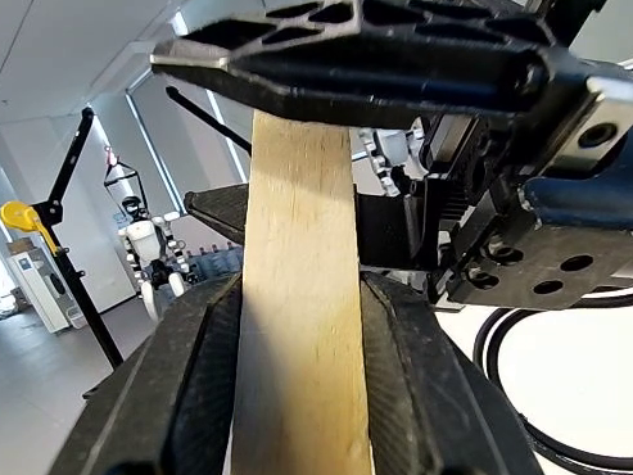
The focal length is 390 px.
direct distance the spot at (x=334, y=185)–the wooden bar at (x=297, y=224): 14 millimeters
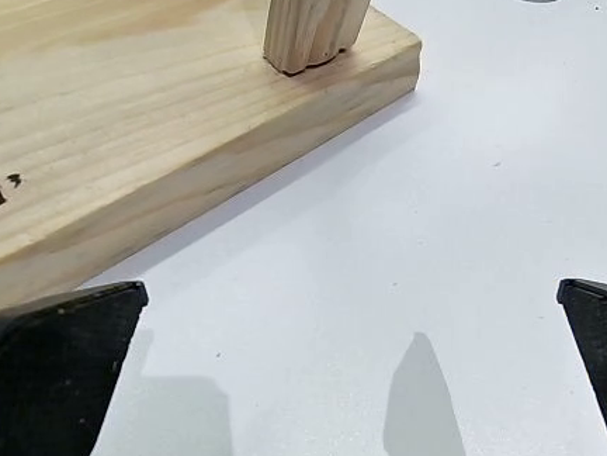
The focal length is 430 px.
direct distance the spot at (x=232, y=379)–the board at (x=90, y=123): 103 millimeters
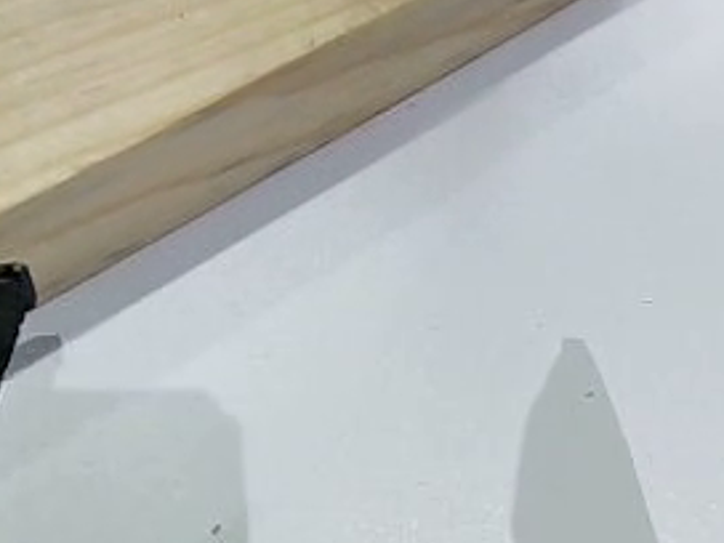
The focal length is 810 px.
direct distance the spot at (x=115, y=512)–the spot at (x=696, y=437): 98 millimeters
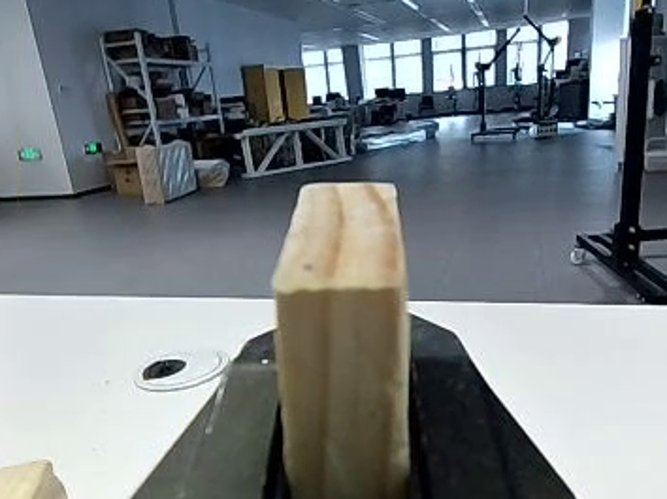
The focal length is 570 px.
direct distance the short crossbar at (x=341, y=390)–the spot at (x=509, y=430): 20 millimeters
